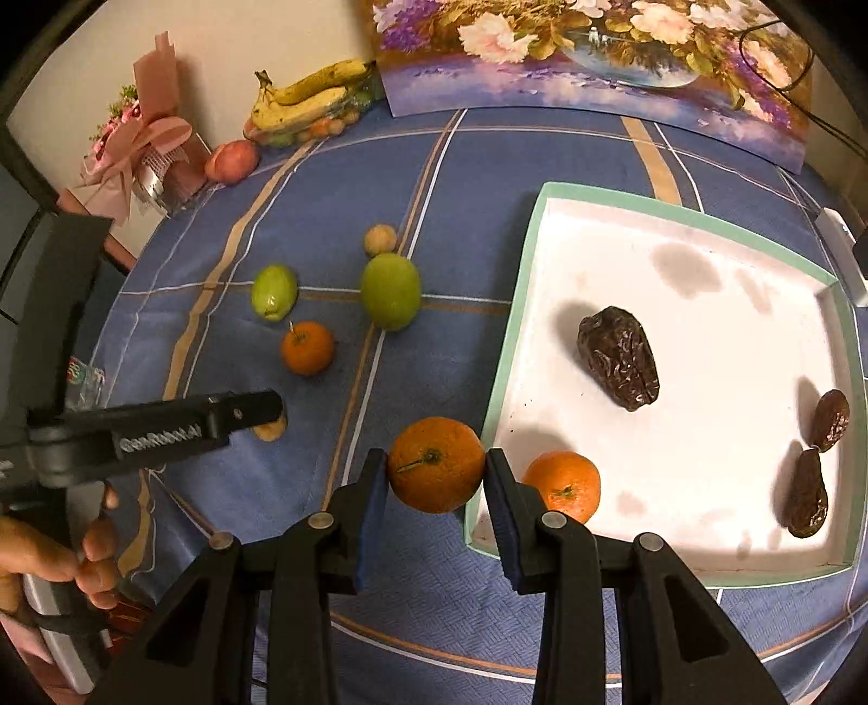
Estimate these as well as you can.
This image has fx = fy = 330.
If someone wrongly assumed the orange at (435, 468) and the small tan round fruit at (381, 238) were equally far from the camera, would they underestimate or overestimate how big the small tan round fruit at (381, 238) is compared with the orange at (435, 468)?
Underestimate
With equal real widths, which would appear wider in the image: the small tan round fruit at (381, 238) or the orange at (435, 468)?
The orange
